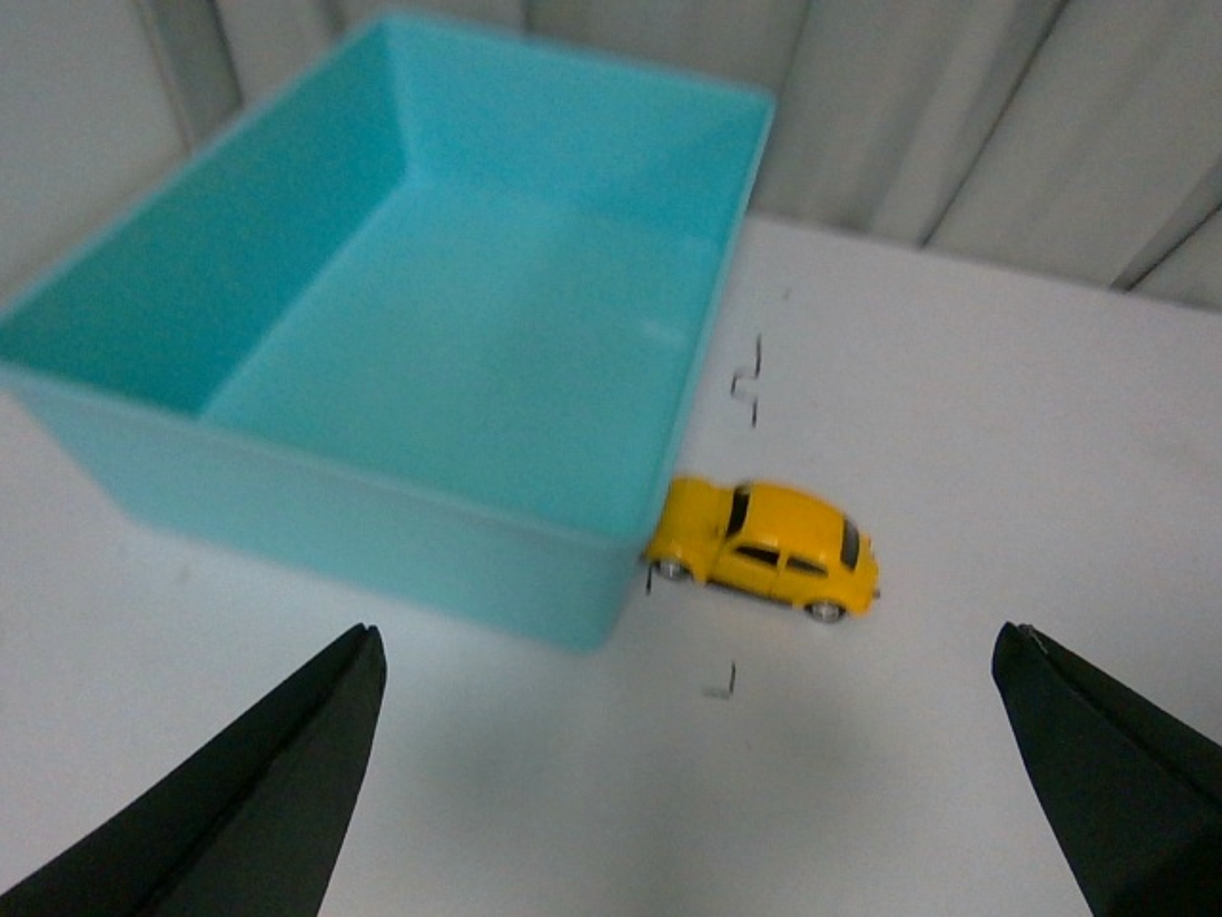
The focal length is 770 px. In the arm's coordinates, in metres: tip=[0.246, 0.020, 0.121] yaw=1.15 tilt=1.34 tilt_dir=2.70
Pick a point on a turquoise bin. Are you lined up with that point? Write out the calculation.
Turquoise bin: at (482, 415)
Spot straight below the gripper: below the image
Error right in the image ≈ -0.060 m
Error up in the image ≈ 0.264 m
Image right, in the arm's axes = (cos(yaw), sin(yaw)) = (cos(1.15), sin(1.15)) = (0.408, 0.913)
Image up, in the arm's axes = (-sin(yaw), cos(yaw)) = (-0.913, 0.408)
Move = error right * image right + error up * image up = -0.060 * (0.408, 0.913) + 0.264 * (-0.913, 0.408) = (-0.266, 0.053) m
New position = tip + move = (0.246, 0.020) + (-0.266, 0.053) = (-0.020, 0.073) m
Length of the move = sqrt((-0.266)^2 + 0.053^2) = 0.271 m
Lined up (within 0.02 m)? 0.271 >= 0.02, so no
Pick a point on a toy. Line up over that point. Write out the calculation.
Toy: at (774, 543)
Spot straight below the gripper: below the image
Error right in the image ≈ 0.073 m
Error up in the image ≈ 0.145 m
Image right, in the arm's axes = (cos(yaw), sin(yaw)) = (cos(1.15), sin(1.15)) = (0.408, 0.913)
Image up, in the arm's axes = (-sin(yaw), cos(yaw)) = (-0.913, 0.408)
Move = error right * image right + error up * image up = 0.073 * (0.408, 0.913) + 0.145 * (-0.913, 0.408) = (-0.103, 0.126) m
New position = tip + move = (0.246, 0.020) + (-0.103, 0.126) = (0.143, 0.146) m
Length of the move = sqrt((-0.103)^2 + 0.126^2) = 0.163 m
Already lined up (within 0.02 m)? 0.163 >= 0.02, so no
